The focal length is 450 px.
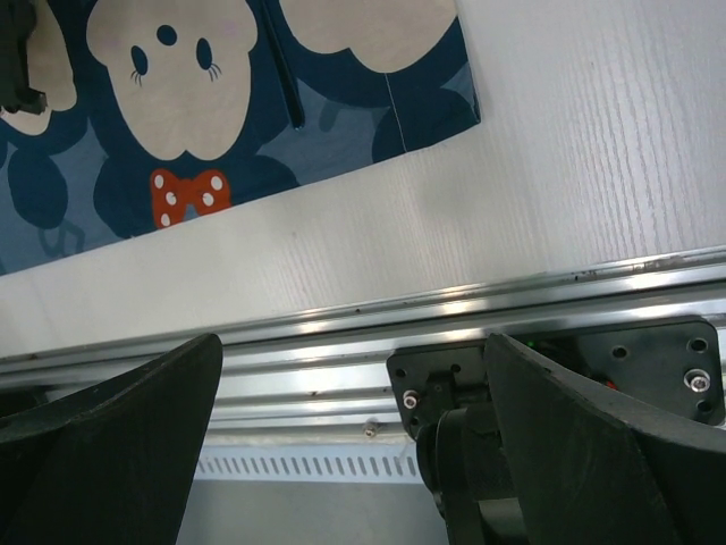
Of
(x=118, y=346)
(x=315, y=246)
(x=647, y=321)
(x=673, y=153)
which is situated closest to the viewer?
(x=673, y=153)

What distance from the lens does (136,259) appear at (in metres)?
0.378

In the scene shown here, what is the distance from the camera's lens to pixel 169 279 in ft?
1.225

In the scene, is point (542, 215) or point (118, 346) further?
point (118, 346)

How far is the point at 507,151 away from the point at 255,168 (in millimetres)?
167

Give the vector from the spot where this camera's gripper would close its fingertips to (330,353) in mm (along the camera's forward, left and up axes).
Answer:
(194, 21, -39)

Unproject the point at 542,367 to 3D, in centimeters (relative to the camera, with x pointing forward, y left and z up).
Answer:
(10.8, -4.4, -2.2)

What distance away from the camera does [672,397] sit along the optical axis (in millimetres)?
267

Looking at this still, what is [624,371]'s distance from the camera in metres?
0.272

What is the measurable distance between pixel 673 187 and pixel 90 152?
1.339 feet

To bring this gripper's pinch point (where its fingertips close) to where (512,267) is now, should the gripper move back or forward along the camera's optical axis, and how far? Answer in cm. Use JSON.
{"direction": "forward", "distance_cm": 12.9}

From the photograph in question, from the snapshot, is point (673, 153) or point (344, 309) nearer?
point (673, 153)

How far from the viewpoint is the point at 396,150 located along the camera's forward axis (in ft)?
0.904

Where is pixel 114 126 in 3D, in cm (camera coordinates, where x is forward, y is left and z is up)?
(33.9, 19.2, 11.5)

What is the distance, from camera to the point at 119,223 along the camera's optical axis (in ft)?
1.209

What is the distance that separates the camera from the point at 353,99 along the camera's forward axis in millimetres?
274

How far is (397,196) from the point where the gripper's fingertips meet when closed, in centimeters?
15.7

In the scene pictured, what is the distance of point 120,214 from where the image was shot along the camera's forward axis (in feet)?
1.198

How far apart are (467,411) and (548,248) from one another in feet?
0.406

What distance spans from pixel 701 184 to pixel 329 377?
27.0cm

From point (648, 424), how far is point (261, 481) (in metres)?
0.405

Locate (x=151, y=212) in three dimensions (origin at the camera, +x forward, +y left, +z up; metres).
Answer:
(0.354, 0.169, 0.051)

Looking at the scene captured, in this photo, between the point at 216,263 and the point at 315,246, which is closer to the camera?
the point at 315,246

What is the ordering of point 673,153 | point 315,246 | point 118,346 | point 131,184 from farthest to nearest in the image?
point 118,346 > point 131,184 > point 315,246 > point 673,153

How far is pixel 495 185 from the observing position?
0.870 feet

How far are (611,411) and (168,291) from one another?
14.37 inches

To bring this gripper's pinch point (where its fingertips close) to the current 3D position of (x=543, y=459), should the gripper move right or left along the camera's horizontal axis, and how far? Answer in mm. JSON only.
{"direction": "right", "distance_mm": 46}
